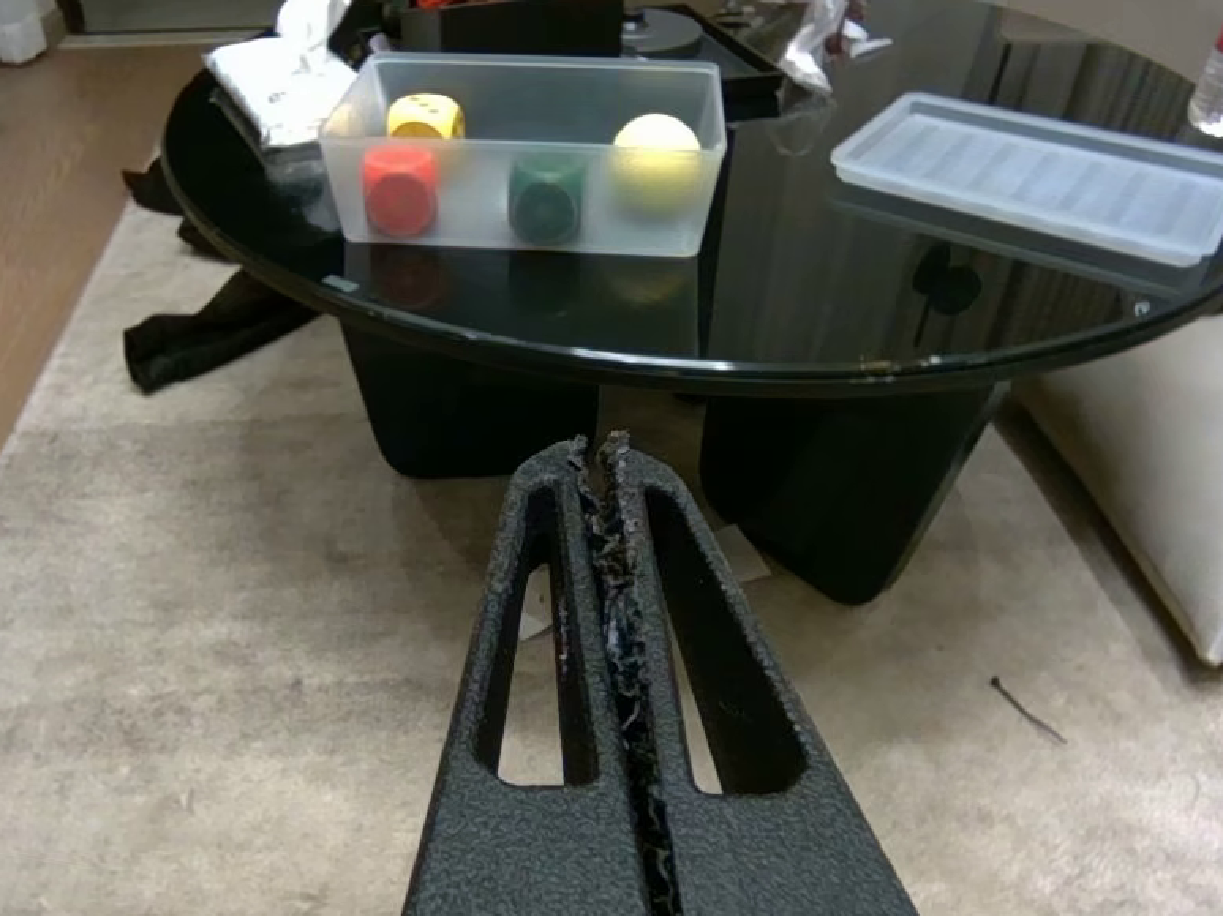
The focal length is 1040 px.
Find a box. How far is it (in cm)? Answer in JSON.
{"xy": [530, 185], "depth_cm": 65.6}
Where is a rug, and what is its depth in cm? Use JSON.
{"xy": [116, 829], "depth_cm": 82.8}
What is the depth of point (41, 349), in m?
1.393
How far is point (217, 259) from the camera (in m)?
1.574
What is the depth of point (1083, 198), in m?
0.724
